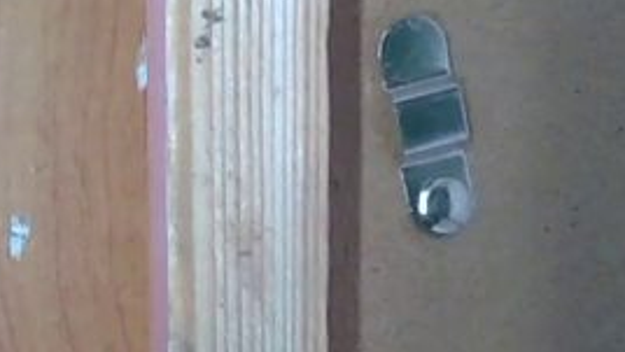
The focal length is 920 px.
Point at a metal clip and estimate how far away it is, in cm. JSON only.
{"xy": [423, 89], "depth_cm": 16.0}
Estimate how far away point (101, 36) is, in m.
0.17
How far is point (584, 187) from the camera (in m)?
0.16
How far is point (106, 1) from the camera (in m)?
0.16
